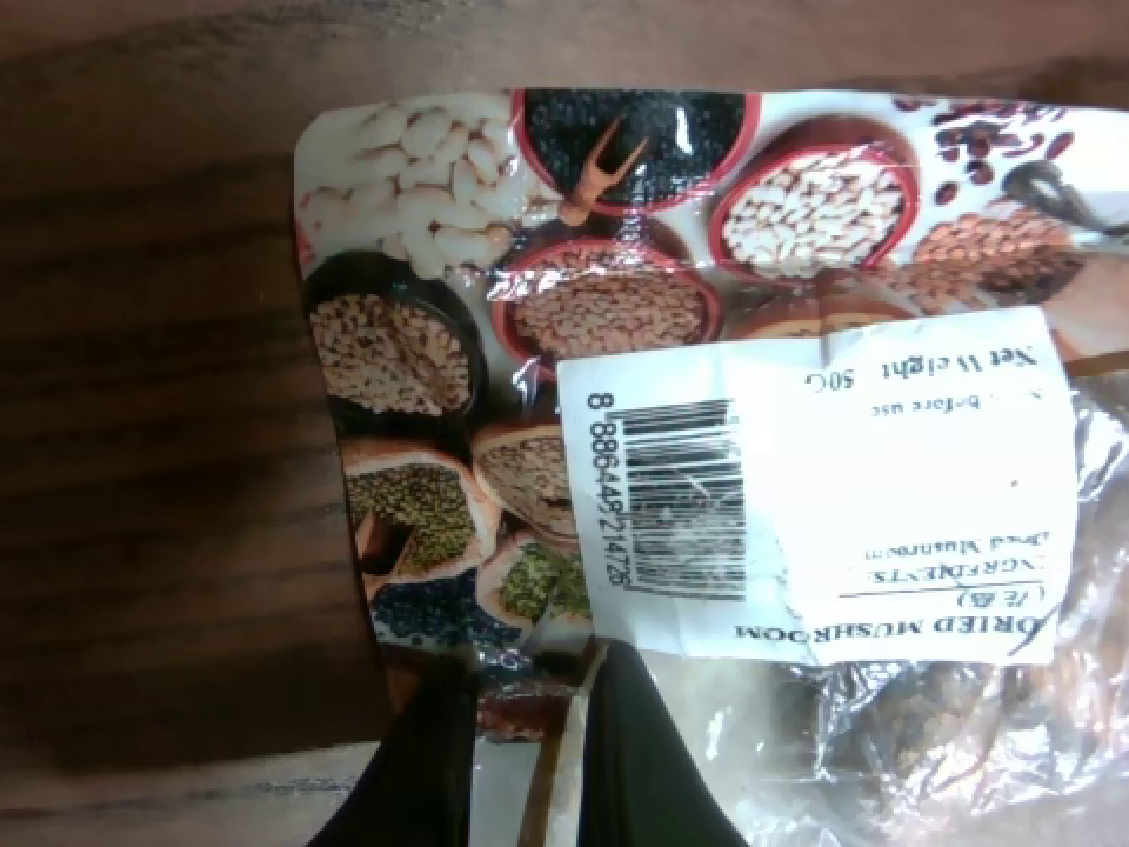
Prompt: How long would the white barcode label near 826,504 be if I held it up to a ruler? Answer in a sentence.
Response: The longest visible dimension of the white barcode label near 826,504 is 6.0 cm.

